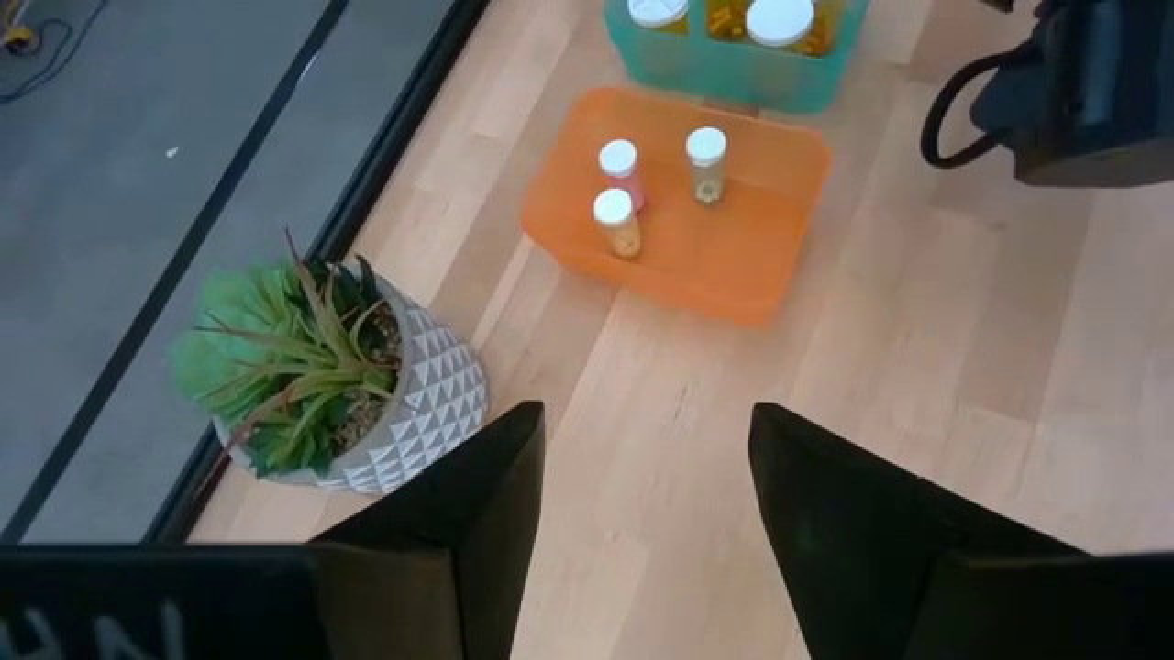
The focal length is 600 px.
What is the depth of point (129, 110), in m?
1.94
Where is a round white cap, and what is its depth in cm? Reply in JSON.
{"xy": [617, 154], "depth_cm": 41.7}
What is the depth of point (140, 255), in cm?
173.0
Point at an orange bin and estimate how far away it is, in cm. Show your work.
Pixel: (710, 266)
Endpoints: (551, 151), (802, 239)
Size in pixels = √((802 − 551)² + (239 − 151)²) = 266 px
Actual size ≈ 19.5 cm
Distance = focal length × actual size ÷ size in pixels = 600 × 19.5 ÷ 266 = 44.0 cm
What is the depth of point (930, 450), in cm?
37.2
